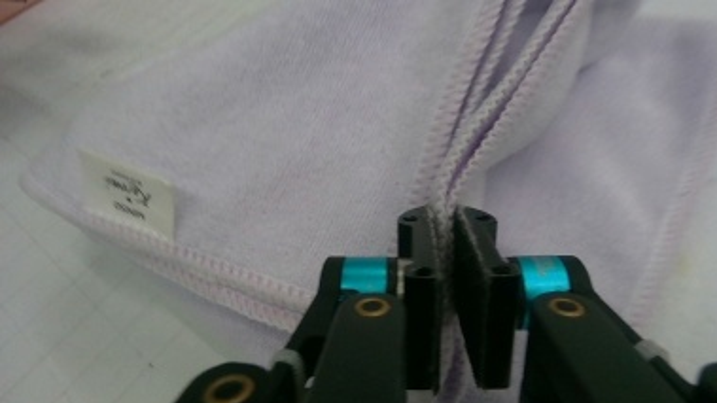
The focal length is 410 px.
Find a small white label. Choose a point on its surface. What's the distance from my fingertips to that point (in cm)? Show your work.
Where the fingertips would meet: pixel (433, 250), depth: about 11.2 cm
Small white label: pixel (125, 192), depth: about 14.8 cm
Forward = object depth - fingertip depth = 14.8 - 11.2 = 3.6 cm
Right of the fingertips: about -10.8 cm
Down from the fingertips: about -1.9 cm
Total distance = sqrt(forward^2 + right^2 + down^2) = sqrt(3.6^2 + (-10.8)^2 + (-1.9)^2) = 11.5 cm
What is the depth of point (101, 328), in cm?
15.2
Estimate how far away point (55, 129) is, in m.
0.231
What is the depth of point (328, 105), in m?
0.171
